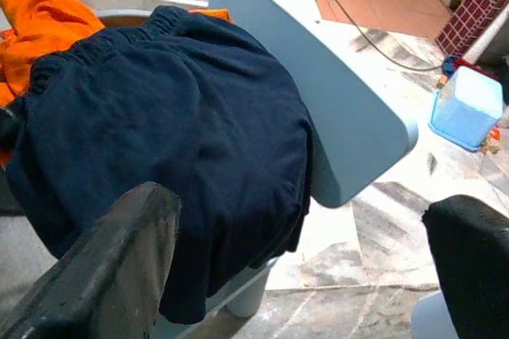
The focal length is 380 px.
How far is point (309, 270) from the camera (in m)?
1.031
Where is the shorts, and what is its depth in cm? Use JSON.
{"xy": [172, 133], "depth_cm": 34.4}
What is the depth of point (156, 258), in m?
0.084
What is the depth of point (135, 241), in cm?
7.0
